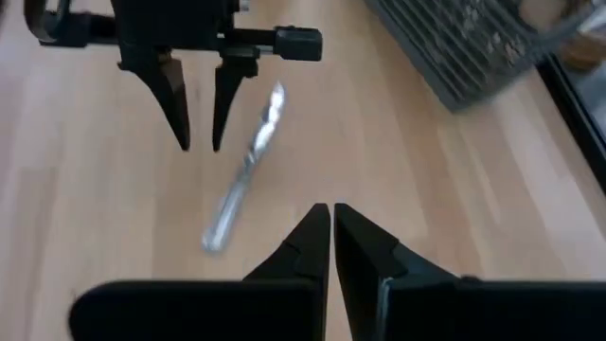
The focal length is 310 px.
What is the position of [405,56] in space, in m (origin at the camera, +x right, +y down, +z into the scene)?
(0.146, -0.160, 0.428)

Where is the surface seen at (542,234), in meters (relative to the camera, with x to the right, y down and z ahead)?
(0.269, 0.072, 0.341)

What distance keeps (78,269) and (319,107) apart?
0.977 feet

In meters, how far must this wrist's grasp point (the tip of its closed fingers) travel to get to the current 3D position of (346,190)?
0.231

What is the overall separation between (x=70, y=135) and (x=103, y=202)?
3.50 inches

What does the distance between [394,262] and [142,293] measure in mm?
49

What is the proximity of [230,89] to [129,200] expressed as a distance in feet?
0.565

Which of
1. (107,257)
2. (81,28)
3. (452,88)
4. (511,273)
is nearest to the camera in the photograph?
(81,28)

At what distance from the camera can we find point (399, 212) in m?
0.333

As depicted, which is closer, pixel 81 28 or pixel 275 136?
pixel 81 28

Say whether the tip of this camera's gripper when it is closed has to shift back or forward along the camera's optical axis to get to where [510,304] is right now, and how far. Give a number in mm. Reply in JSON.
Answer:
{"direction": "back", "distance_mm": 75}

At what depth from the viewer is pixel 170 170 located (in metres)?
0.323

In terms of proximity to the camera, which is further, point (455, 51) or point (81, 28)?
point (455, 51)

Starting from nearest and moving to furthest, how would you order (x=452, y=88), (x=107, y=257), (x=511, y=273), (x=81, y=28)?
(x=81, y=28), (x=107, y=257), (x=511, y=273), (x=452, y=88)

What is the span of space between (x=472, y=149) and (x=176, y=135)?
338 millimetres

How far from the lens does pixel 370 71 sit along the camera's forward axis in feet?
1.348

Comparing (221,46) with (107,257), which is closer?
(221,46)

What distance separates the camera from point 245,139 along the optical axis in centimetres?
34.8

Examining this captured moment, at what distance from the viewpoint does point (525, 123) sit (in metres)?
0.404

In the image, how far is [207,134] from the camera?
345mm

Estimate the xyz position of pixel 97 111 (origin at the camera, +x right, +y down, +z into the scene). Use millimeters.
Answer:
(-230, -66, 341)

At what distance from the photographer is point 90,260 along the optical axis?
11.01 inches

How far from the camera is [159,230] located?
297mm

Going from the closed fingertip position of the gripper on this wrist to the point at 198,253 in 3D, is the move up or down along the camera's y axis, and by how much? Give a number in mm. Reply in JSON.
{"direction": "down", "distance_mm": 61}

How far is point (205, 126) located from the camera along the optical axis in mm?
349

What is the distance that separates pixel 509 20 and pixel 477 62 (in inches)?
1.91

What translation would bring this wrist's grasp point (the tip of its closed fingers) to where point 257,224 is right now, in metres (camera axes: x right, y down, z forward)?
(-0.056, 0.037, 0.201)
